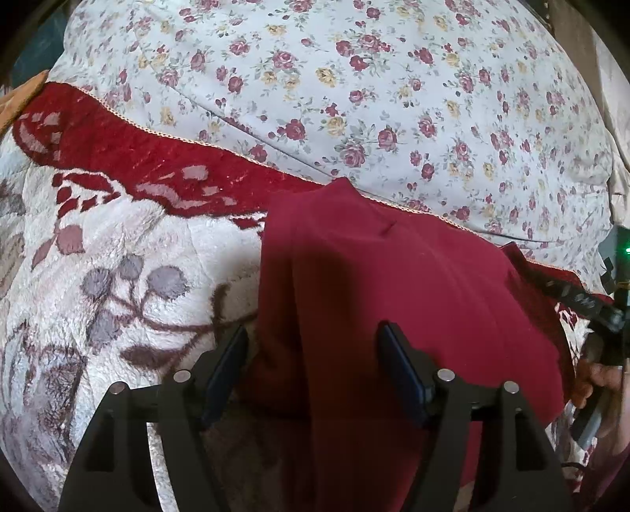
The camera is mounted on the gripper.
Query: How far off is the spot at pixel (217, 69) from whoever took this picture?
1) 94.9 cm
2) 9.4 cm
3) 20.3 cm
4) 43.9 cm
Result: 3
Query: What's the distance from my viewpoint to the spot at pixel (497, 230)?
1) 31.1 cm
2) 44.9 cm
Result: 1
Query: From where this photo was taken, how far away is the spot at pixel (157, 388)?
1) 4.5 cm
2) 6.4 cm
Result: 2
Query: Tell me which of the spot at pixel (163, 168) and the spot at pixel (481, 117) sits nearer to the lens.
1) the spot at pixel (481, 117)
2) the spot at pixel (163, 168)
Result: 2
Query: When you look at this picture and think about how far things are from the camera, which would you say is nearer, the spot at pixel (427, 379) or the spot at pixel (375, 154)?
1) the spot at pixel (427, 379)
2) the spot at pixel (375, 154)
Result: 1
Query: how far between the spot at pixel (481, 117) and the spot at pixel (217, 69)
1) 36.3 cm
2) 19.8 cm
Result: 1
